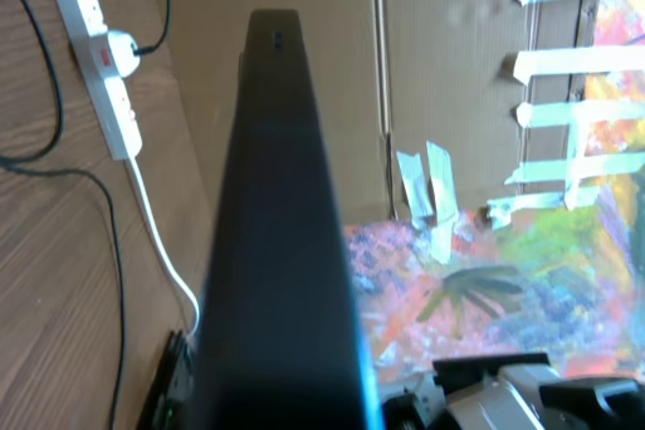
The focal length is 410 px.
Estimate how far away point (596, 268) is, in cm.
105.3
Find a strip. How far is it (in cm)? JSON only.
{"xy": [619, 164], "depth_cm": 94.8}
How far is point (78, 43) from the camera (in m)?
0.459
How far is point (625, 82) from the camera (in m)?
0.877
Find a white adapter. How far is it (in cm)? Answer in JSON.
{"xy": [104, 47], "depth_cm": 45.2}
